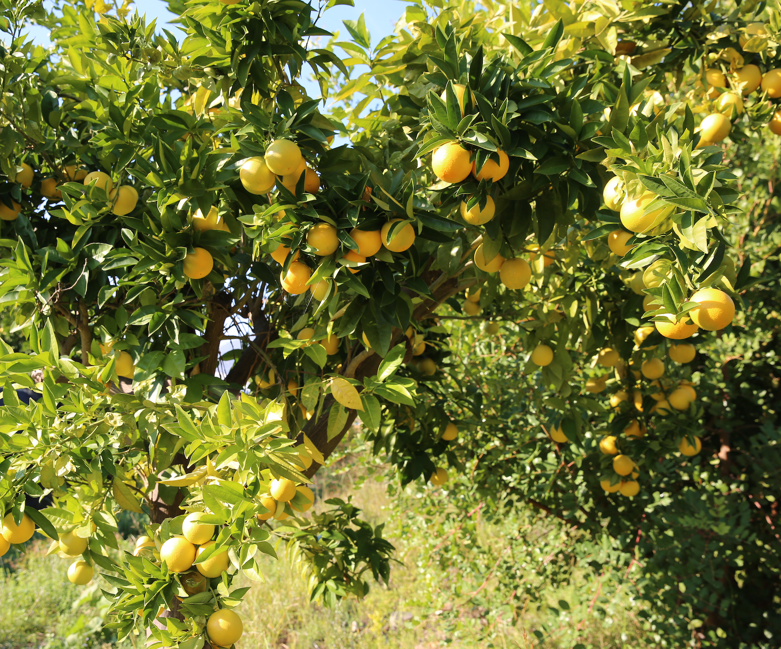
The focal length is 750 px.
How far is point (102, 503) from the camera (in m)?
1.415
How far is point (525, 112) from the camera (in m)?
1.244
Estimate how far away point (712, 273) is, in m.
1.045
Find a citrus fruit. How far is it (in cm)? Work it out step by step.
Position in the image: (638, 213)
Endpoints: (621, 218), (671, 206)
Apparent span = sqrt((671 - 621)**2 + (218 - 206)**2) = 51 px
True span ~ 7.8 cm
Depth = focal length * true span / apparent span = 750 * 7.8 / 51 = 114.7 cm
